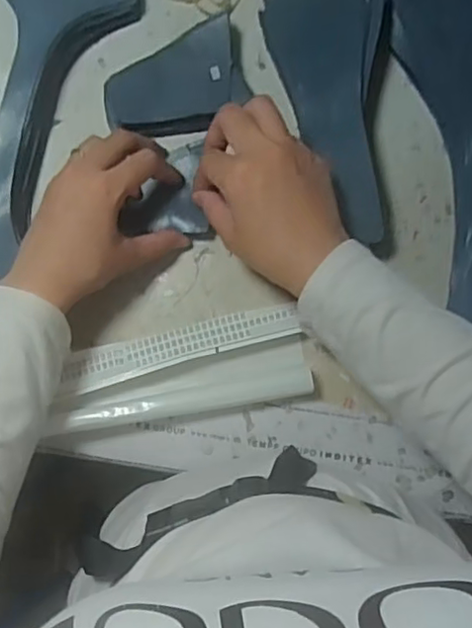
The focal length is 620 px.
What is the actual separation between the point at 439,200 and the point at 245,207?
0.553ft

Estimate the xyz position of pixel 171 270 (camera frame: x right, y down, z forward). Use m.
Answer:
(-0.050, -0.028, 0.483)

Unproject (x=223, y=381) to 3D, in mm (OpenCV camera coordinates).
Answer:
(-10, 53, 462)

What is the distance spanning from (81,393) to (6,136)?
0.594 feet

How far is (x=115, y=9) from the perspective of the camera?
483mm

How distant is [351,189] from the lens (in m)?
0.460

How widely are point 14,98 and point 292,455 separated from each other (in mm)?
306

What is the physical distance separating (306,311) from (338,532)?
0.154 meters

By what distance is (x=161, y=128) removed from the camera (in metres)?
0.481

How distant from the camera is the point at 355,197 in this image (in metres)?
0.459

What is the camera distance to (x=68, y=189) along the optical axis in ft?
1.347

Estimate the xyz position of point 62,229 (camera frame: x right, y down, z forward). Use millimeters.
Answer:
(-110, -49, 406)

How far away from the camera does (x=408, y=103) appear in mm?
503

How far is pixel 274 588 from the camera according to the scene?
204 mm

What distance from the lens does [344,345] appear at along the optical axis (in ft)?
1.308

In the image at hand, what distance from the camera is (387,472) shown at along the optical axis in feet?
1.517
